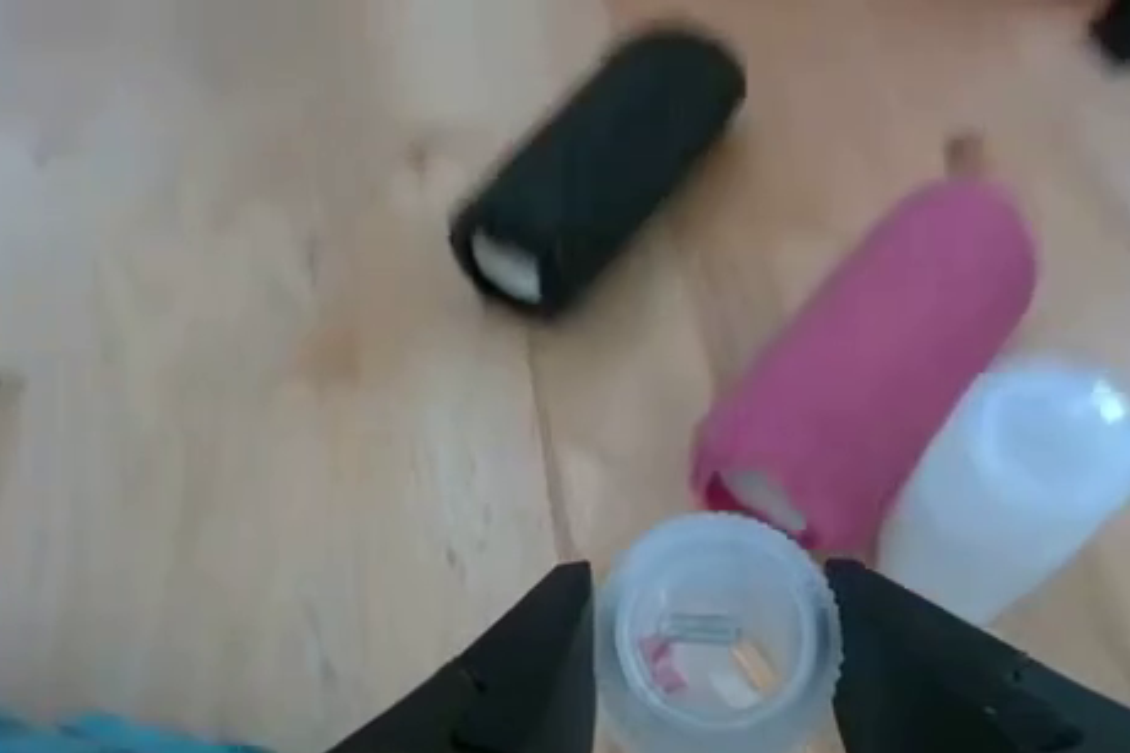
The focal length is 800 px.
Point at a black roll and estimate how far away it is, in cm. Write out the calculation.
Position in the image: (550, 219)
Opposite edges: (549, 118), (651, 215)
Size in the image = √((651 − 549)² + (215 − 118)²) = 141 px
Real size ≈ 3.9 cm
Distance = focal length × real size / size in the image = 800 × 3.9 / 141 = 22.1 cm
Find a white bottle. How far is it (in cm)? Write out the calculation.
Position in the image: (1025, 479)
Opposite edges: (937, 436), (1089, 538)
Size in the image = √((1089 − 937)² + (538 − 436)²) = 183 px
Real size ≈ 3.1 cm
Distance = focal length × real size / size in the image = 800 × 3.1 / 183 = 13.6 cm
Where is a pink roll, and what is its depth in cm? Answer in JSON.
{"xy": [812, 440], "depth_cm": 16.4}
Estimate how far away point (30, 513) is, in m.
0.198
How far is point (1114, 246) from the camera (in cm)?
23.4
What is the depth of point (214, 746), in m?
0.152
